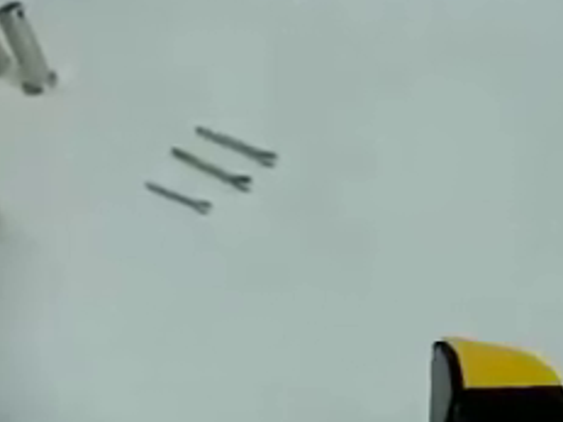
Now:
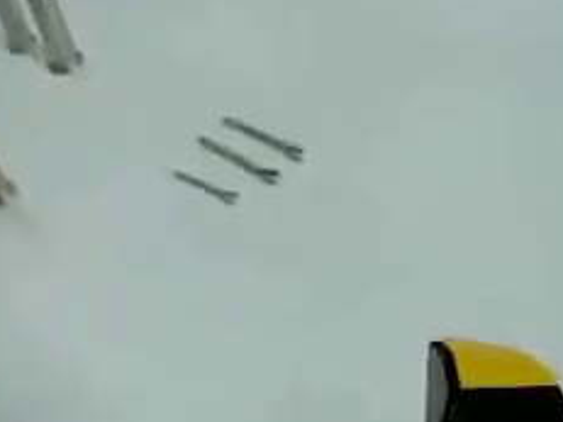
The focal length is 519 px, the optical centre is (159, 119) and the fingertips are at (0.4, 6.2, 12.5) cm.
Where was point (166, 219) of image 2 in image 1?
[145, 231]
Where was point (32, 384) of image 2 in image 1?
[20, 395]
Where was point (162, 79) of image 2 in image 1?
[136, 93]
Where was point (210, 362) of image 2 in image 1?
[192, 371]
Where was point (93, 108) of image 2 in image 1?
[70, 126]
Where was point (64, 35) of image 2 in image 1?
[37, 55]
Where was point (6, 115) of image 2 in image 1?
out of view
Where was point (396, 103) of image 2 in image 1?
[371, 103]
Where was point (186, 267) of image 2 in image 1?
[164, 277]
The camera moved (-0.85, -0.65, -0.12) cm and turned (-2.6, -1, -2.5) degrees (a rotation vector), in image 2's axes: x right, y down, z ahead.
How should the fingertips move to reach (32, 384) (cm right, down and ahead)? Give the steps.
In image 1: (20, 395)
Lens distortion: too large to triangulate
Depth by eye ~ 19.1 cm
Right of the camera ~ -5.3 cm
Down from the camera ~ 11.0 cm
Offset = (right, down, depth) - fingertips = (-5.3, 11.0, 19.1) - (0.4, 6.2, 12.5) = (-5.7, 4.8, 6.6) cm
Between the fingers? no
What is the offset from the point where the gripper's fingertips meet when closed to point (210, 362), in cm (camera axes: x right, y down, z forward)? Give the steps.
In image 1: (192, 371)
Lens distortion: too large to triangulate
Depth by eye ~ 18.6 cm
Right of the camera ~ 2.0 cm
Down from the camera ~ 9.5 cm
Offset = (right, down, depth) - fingertips = (2.0, 9.5, 18.6) - (0.4, 6.2, 12.5) = (1.6, 3.3, 6.1) cm
Between the fingers? no
